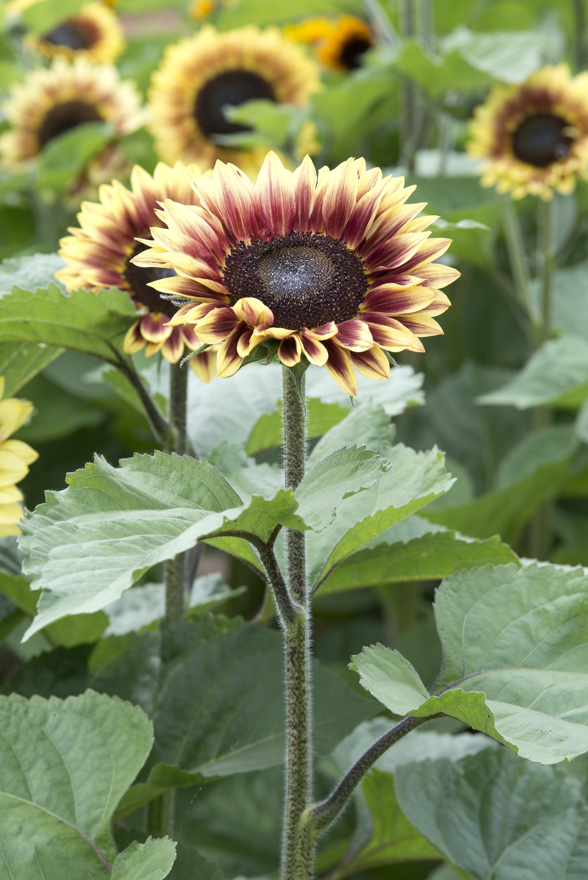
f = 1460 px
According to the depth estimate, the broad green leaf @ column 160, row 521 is 638 millimeters from the camera.
